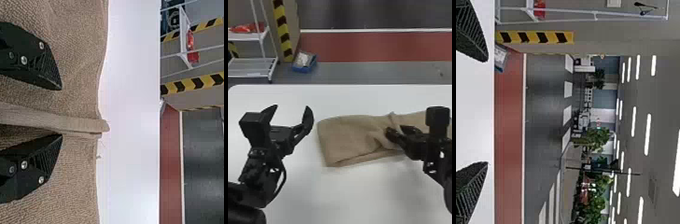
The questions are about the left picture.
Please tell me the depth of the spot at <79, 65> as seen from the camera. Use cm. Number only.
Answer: 24
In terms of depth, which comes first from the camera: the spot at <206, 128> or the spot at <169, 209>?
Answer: spot at <169, 209>
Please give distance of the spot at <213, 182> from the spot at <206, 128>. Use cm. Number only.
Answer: 114
